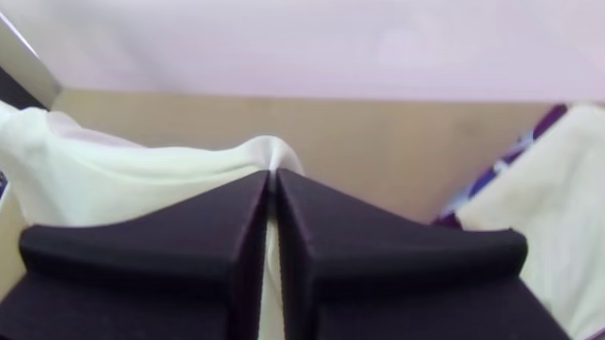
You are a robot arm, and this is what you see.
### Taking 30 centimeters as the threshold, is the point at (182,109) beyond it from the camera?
yes

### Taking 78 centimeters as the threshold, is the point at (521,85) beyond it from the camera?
no

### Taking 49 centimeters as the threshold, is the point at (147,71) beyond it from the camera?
yes

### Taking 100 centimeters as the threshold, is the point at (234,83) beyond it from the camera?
no

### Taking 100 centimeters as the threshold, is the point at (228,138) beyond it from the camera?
no

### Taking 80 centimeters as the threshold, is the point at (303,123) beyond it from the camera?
no

